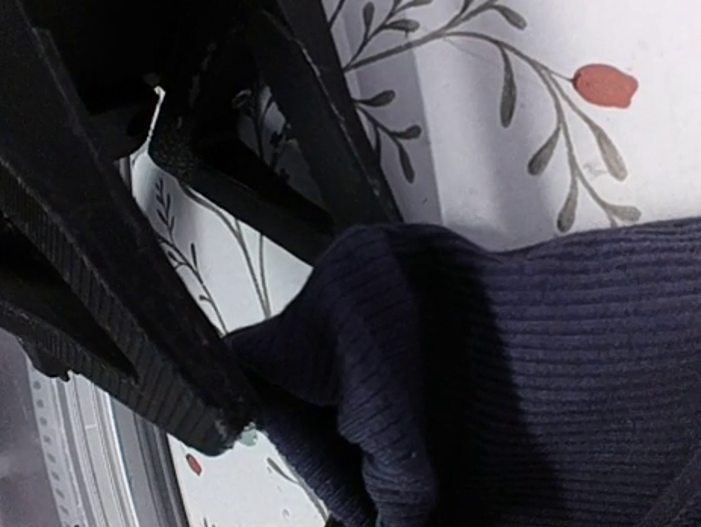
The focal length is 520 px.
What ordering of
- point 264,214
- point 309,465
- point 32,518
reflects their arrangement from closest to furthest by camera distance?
point 309,465
point 264,214
point 32,518

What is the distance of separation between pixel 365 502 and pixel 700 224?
6.6cm

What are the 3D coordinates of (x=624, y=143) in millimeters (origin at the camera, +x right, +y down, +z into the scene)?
(44, -19, 73)

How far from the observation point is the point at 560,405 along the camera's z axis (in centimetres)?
7.7

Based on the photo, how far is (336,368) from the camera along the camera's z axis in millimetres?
68

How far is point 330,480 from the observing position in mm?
73

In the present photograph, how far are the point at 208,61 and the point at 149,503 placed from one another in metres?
0.18

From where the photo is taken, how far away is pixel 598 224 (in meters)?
0.08

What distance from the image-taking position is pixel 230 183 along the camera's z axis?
11.4cm

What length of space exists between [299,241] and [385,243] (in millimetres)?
32

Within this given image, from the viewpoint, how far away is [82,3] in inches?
3.08

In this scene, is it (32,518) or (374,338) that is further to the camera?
(32,518)

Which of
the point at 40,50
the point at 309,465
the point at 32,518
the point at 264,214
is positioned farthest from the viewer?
the point at 32,518

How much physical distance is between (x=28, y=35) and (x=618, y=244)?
8.7cm

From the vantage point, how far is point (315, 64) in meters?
0.09

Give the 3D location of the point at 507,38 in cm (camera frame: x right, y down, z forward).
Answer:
(2.9, -4.1, 8.5)

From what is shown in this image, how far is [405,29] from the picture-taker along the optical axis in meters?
0.10

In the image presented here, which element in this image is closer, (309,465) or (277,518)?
(309,465)

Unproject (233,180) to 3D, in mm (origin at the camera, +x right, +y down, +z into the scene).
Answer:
(-26, -18, 114)

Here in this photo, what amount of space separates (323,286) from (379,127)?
4.7cm

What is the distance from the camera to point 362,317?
70 millimetres

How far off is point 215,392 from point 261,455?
0.267 ft

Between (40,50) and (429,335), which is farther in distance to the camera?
(429,335)
